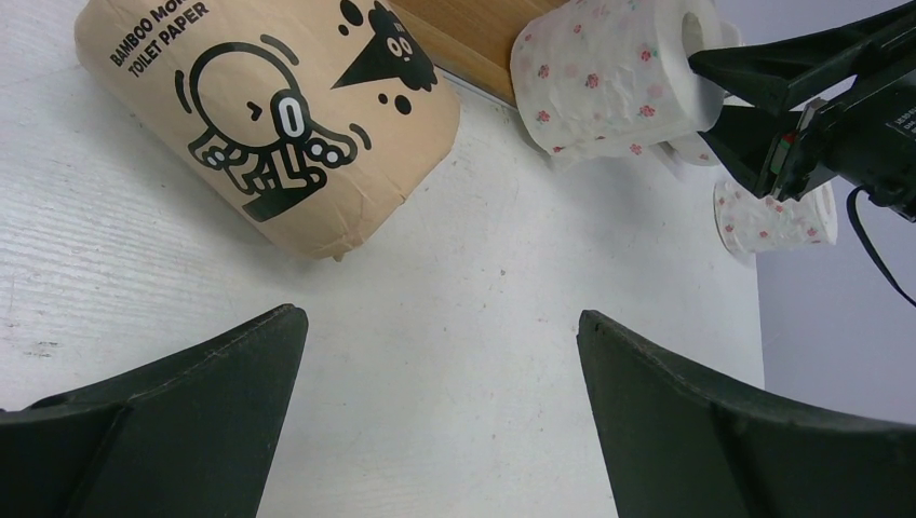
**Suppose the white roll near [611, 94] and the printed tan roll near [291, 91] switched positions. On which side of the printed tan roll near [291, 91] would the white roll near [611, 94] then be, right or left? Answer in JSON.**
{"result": "left"}

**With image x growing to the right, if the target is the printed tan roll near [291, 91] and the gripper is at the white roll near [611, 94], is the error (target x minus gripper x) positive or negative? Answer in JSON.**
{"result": "negative"}

